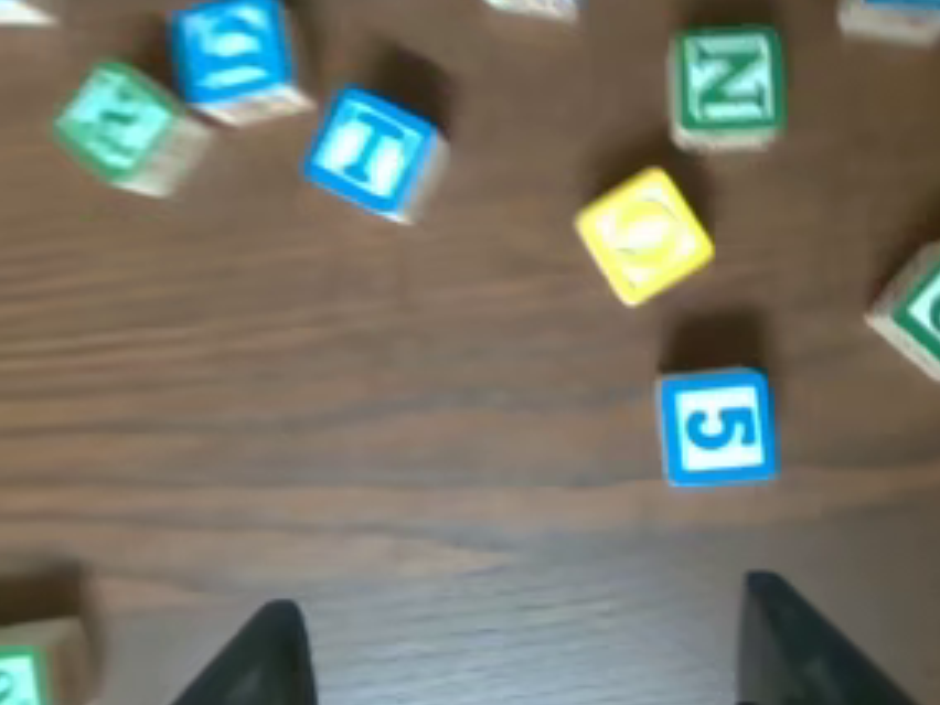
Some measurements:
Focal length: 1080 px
1. Not the length, the width: how wide is the blue-lettered cube at [375, 160]?
A. 0.8 inches B. 1.4 inches
B. 1.4 inches
2. Tell me the width of the yellow cube at [640, 226] in the real world.
A. 0.5 inches B. 1.2 inches
B. 1.2 inches
3. distance from camera to the yellow cube at [640, 226]?
A. 12.2 inches B. 7.0 inches
A. 12.2 inches
